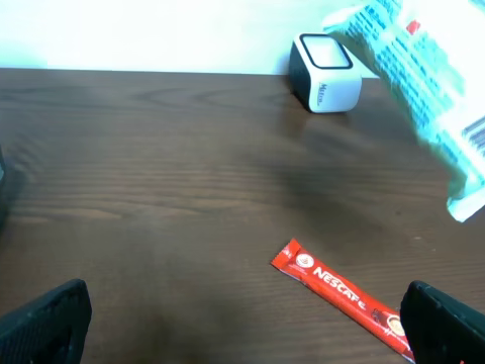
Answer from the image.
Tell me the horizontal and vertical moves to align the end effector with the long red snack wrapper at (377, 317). Roughly 0.102 meters to the right and 0.130 meters down.
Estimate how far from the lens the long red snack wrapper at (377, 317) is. 0.249 meters.
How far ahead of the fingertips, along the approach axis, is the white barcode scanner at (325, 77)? 0.430 meters ahead.
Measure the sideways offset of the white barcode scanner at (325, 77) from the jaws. Probably 0.120 meters to the right.
